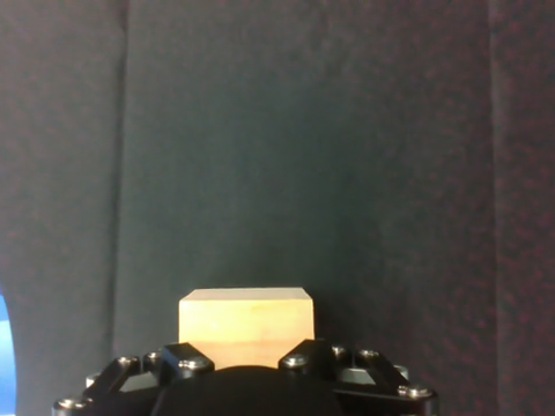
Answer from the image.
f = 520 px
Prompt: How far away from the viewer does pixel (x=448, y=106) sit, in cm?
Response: 30.5 centimetres

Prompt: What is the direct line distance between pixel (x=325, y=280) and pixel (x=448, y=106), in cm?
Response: 12.2 centimetres

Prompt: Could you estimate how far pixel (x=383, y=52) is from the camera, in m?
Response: 0.307 metres

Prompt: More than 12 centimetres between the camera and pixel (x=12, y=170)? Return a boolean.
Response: true

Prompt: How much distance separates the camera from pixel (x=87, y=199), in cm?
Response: 29.5 centimetres

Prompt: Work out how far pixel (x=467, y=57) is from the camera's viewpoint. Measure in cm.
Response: 30.8 centimetres

